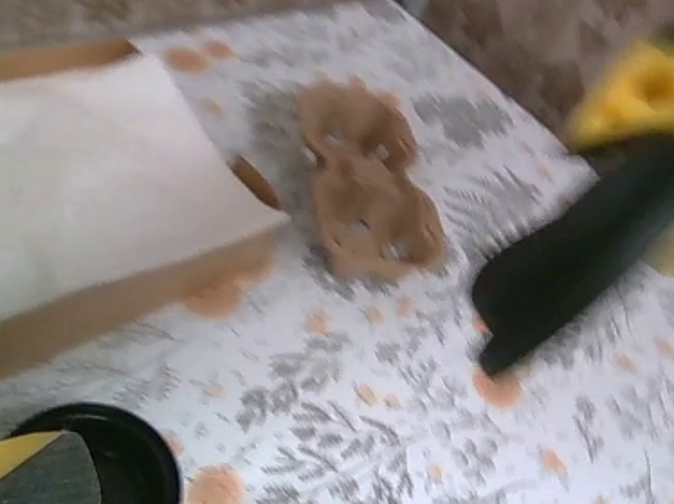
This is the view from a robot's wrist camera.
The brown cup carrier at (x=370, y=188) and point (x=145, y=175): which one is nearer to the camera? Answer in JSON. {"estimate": "point (x=145, y=175)"}
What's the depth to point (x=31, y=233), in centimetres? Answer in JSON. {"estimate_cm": 42.7}
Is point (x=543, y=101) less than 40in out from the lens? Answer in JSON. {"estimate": true}
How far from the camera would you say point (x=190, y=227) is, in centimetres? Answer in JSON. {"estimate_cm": 45.8}
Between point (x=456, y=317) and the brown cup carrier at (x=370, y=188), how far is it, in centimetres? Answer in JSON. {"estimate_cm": 12.5}
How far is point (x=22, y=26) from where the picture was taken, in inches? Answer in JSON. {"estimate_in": 24.5}
